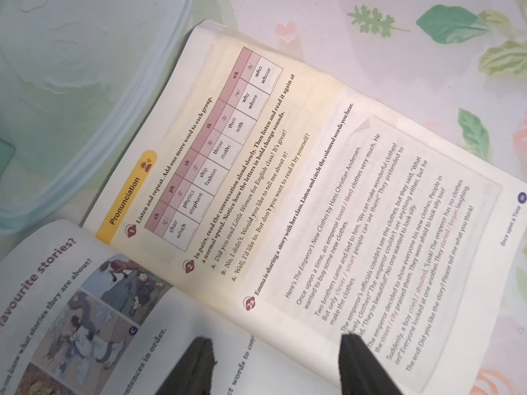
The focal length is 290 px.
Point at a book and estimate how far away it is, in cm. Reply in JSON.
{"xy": [315, 221], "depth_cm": 19.5}
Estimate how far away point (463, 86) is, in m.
0.211
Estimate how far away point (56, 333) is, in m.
0.151
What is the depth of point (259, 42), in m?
0.216
